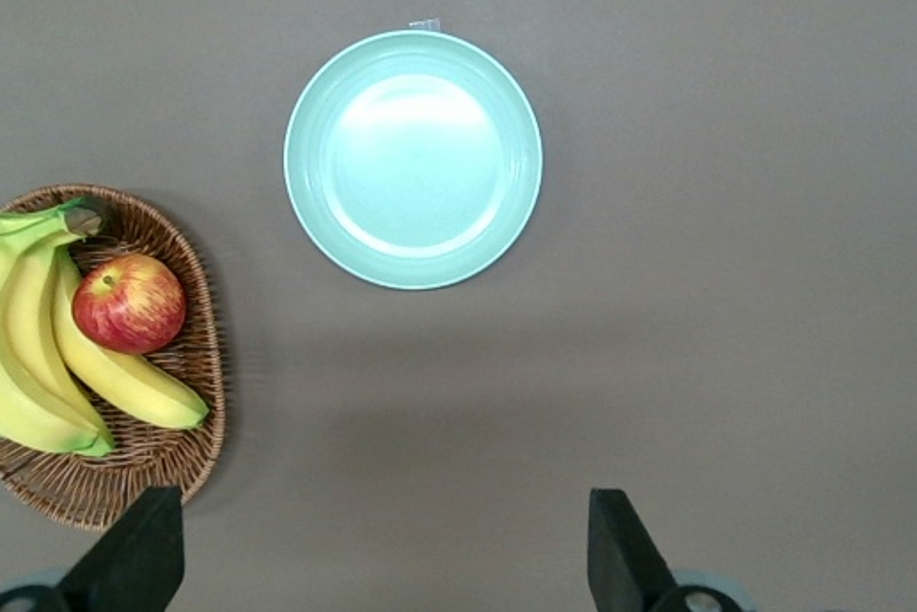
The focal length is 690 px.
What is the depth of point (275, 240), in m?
0.558
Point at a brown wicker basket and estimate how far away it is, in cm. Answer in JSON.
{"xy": [204, 327], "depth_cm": 54.4}
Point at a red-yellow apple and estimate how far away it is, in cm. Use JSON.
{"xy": [128, 304], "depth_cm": 49.7}
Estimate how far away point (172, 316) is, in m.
0.519
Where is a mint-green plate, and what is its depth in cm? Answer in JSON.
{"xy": [414, 160], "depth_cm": 54.5}
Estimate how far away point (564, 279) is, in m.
0.557
